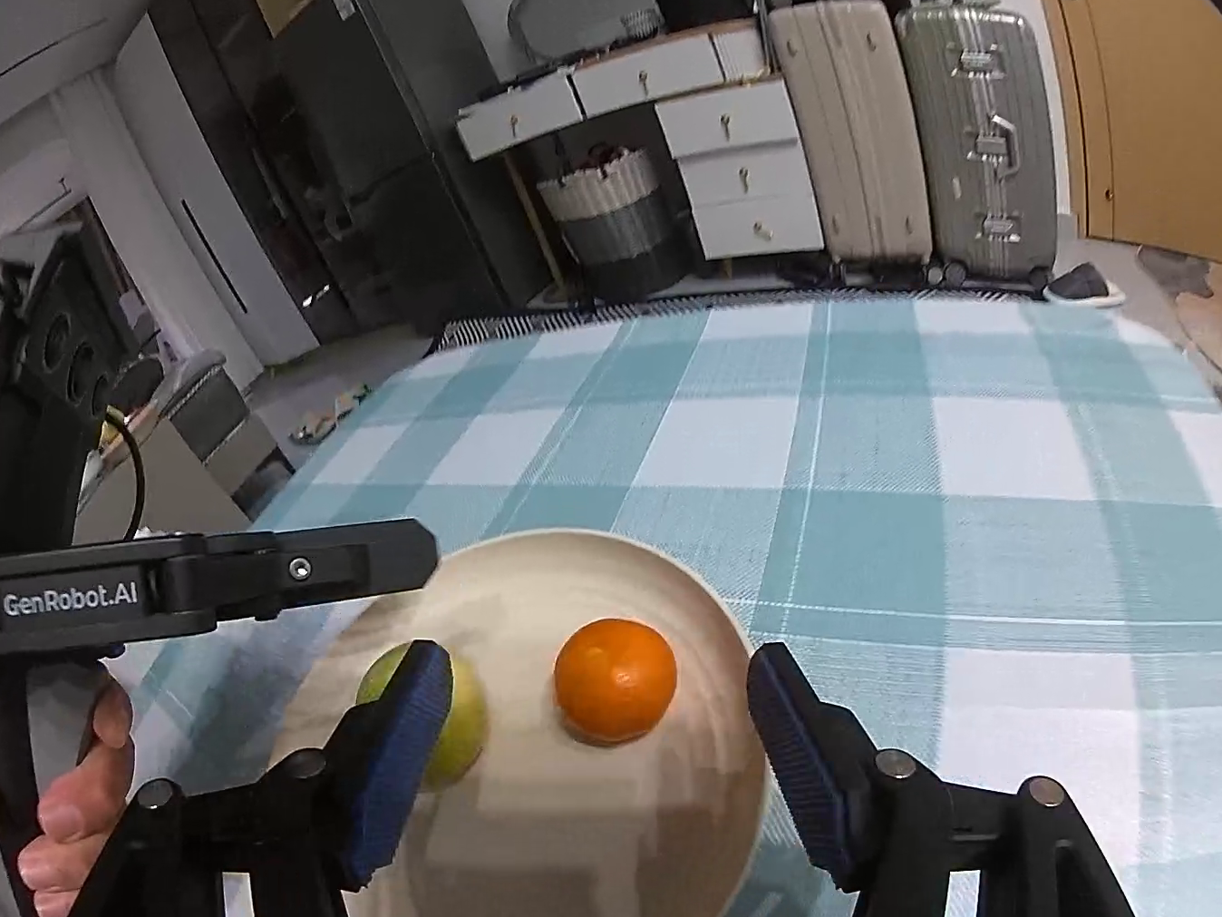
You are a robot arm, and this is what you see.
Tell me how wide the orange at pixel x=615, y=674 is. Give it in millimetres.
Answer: The orange at pixel x=615, y=674: about 38 millimetres.
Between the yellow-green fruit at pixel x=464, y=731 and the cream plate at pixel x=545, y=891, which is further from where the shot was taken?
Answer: I think the yellow-green fruit.
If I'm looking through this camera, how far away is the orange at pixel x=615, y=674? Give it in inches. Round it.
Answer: 6 inches or so.
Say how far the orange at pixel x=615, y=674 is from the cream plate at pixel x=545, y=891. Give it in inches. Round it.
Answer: The distance is about 3 inches.
